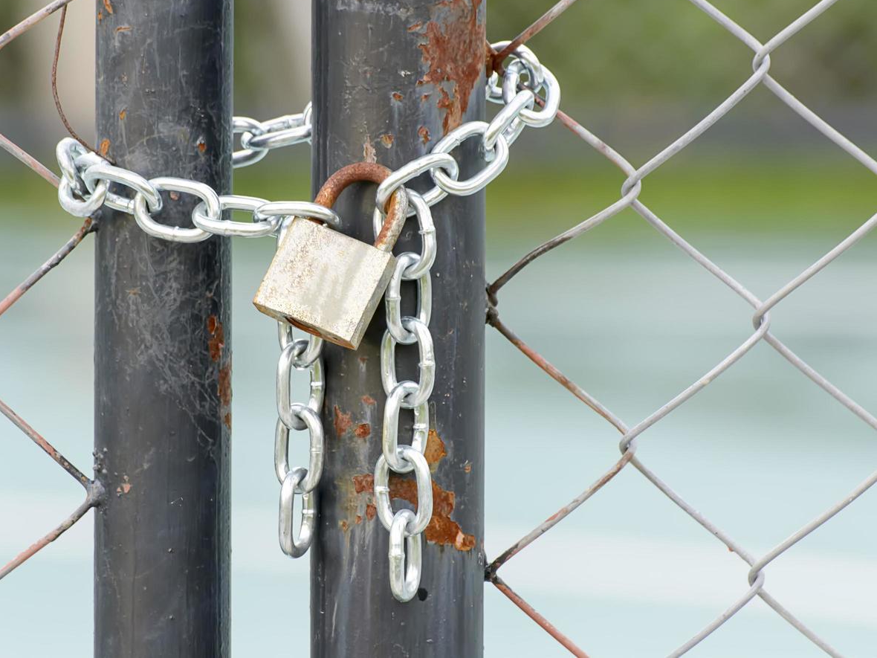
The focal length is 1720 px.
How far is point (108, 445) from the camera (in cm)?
56.1
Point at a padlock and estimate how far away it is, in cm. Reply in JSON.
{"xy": [333, 267], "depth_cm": 49.6}
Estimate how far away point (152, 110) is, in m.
0.54
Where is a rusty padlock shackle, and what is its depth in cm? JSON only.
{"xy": [374, 178], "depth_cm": 50.8}
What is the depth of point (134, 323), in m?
0.55
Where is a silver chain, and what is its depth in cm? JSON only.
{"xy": [407, 264], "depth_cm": 49.9}
